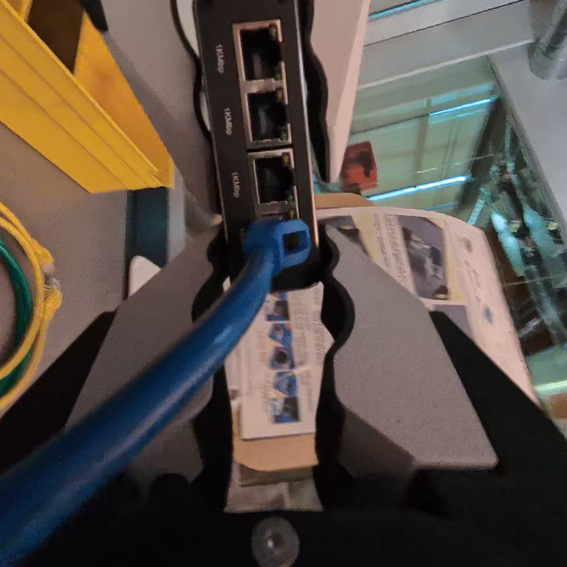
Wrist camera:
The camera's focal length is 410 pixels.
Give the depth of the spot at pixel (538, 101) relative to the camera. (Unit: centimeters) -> About 297 centimeters
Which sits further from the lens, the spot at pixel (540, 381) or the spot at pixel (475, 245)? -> The spot at pixel (540, 381)
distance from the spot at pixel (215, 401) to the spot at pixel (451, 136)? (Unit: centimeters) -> About 542 centimeters
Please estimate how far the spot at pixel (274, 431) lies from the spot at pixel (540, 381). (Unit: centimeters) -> About 525 centimeters
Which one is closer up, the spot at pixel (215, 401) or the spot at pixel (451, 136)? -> The spot at pixel (215, 401)
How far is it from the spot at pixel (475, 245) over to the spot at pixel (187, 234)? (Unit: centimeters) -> About 106 centimeters
